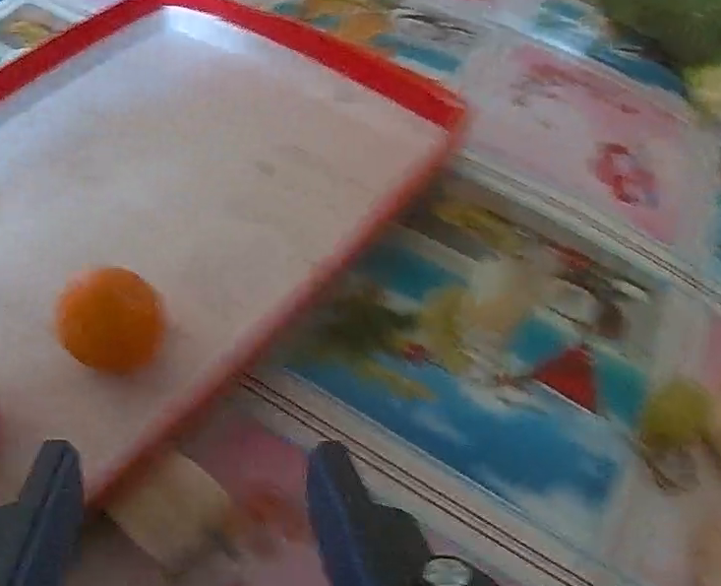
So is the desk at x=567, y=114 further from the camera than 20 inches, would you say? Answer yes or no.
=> no
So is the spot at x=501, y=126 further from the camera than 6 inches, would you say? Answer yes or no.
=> yes
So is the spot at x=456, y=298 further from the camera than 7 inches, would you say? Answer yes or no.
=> yes
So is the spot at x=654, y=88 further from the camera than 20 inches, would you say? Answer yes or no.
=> no
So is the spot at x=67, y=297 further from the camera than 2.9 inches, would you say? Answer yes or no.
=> yes
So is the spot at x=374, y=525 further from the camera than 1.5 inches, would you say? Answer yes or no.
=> yes
